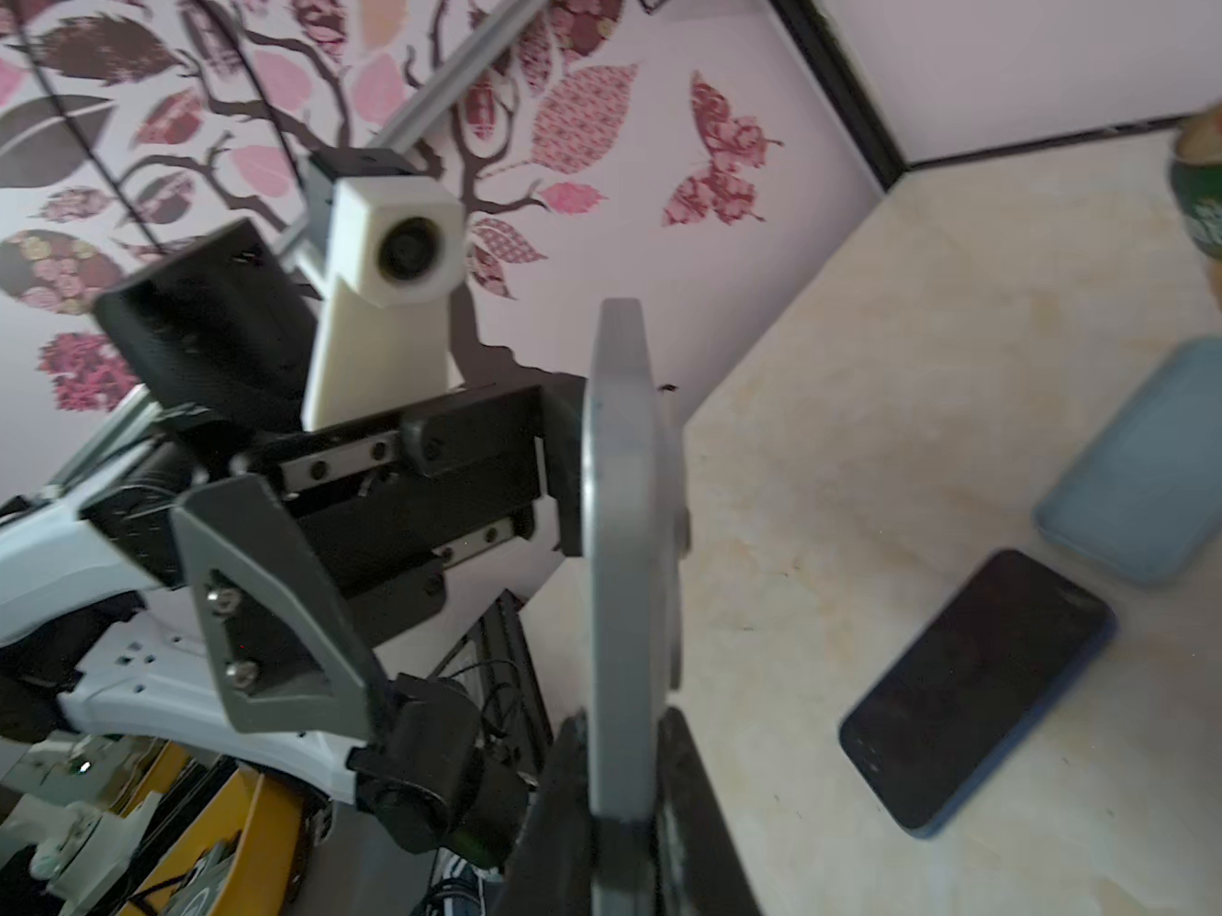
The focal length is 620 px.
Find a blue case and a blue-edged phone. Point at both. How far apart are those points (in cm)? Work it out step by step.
Blue case: at (1220, 412), depth ≈ 33.4 cm
Blue-edged phone: at (1000, 653), depth ≈ 32.3 cm
Gap across the image ≈ 17.3 cm
Depth gap = 33.4 - 32.3 = 1.1 cm
Distance = √(gap across the image² + depth gap²) = √(17.3² + 1.1²) = 17.3 cm
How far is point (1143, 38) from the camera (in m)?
0.52
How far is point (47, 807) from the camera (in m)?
1.01
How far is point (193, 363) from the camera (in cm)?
22.9
